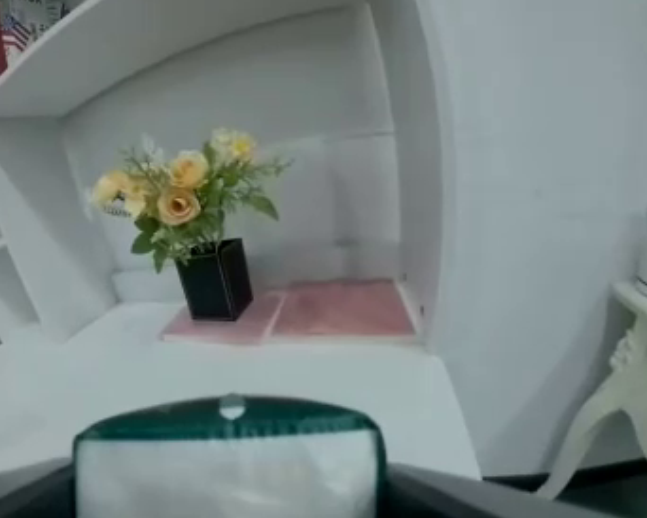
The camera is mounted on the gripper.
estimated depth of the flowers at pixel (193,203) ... 277 millimetres
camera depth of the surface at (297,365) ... 344 millimetres
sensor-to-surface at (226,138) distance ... 283 millimetres
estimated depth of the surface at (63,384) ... 298 millimetres
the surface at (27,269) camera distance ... 380 millimetres
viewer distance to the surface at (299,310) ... 469 millimetres
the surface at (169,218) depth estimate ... 270 millimetres
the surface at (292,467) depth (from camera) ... 58 millimetres
